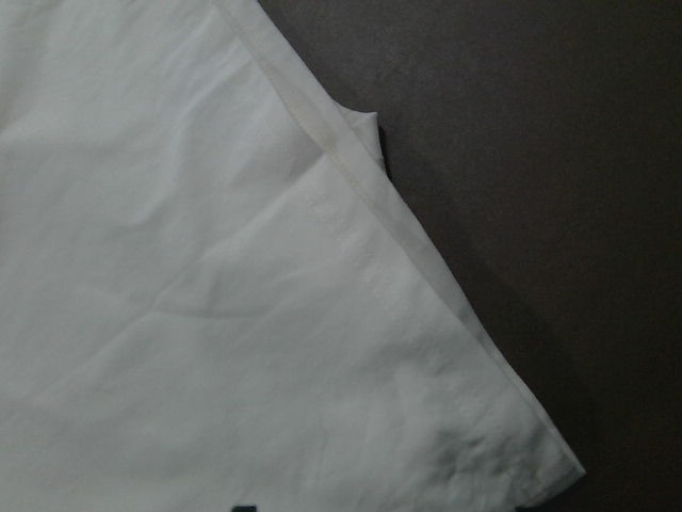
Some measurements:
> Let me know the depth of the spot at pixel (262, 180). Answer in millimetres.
233 mm
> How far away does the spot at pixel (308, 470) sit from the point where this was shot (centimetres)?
19.6 cm
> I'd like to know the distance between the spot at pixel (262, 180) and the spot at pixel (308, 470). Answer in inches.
5.1 in
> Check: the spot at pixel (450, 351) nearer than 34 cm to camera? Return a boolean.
True
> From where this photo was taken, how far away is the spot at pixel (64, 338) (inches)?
9.7 in
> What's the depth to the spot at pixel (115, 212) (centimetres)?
25.6 cm
